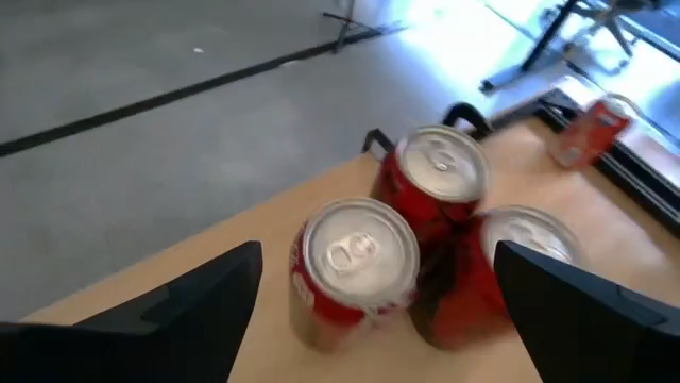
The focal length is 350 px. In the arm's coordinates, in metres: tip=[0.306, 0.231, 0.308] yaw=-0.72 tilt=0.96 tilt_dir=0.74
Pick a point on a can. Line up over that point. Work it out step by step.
Can: at (355, 259)
Spot straight below the gripper: (345, 308)
Error right in the picture ≈ 0.003 m
Error up in the picture ≈ 0.020 m
Picture right, in the arm's axes = (cos(yaw), sin(yaw)) = (cos(-0.72), sin(-0.72)) = (0.752, -0.659)
Picture up, in the arm's axes = (-sin(yaw), cos(yaw)) = (0.659, 0.752)
Move = error right × picture right + error up × picture up = 0.003 × (0.752, -0.659) + 0.020 × (0.659, 0.752) = (0.015, 0.013) m
Goal = tip + move = (0.306, 0.231) + (0.015, 0.013) = (0.321, 0.244) m
Distance to move = √(0.015² + 0.013²) = 0.01985 m
Already lined up (within 0.02 m)? 0.01985 < 0.02, so yes
